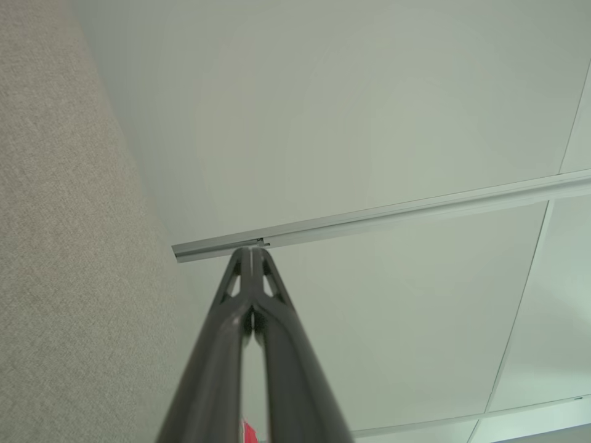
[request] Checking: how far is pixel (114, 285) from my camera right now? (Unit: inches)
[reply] Somewhere near 10.1 in.
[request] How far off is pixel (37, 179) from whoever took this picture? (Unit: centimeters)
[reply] Around 19.2 cm.
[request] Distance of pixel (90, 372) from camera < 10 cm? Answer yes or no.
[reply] no
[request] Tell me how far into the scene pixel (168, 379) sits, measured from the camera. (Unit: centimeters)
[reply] Pixel (168, 379) sits about 32.1 cm away.
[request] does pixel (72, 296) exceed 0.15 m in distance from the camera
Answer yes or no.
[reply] yes
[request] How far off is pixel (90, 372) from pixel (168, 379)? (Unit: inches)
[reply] That's roughly 5.4 in.
